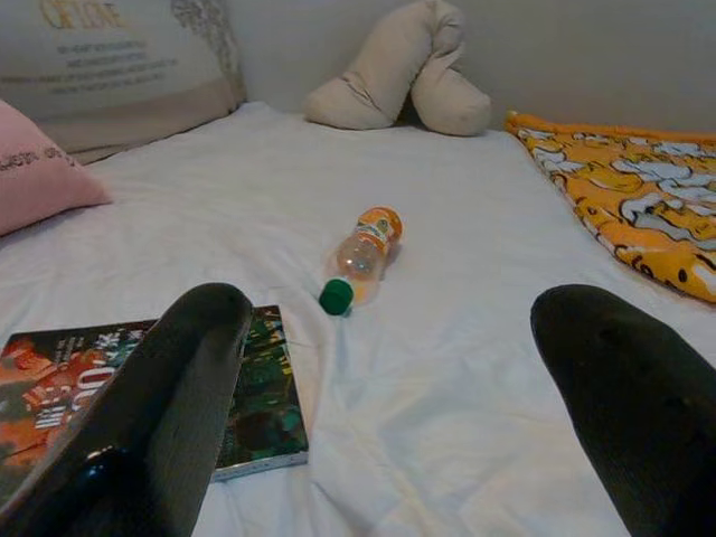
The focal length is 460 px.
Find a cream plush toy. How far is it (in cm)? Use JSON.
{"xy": [411, 53], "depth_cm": 112.2}
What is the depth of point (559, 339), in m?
0.09
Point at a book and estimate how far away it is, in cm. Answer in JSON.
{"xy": [53, 369], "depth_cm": 33.3}
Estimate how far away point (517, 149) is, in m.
1.04
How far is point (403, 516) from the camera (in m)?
0.26
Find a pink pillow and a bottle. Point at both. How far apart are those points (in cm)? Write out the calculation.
Pink pillow: pixel (43, 181), depth ~ 54.2 cm
Bottle: pixel (356, 265), depth ~ 49.0 cm
Offset across the image ~ 38.5 cm
Depth offset = 54.2 - 49.0 = 5.2 cm
Straight-line distance = sqrt(offset across the image**2 + depth offset**2) = sqrt(38.5**2 + 5.2**2) = 38.8 cm
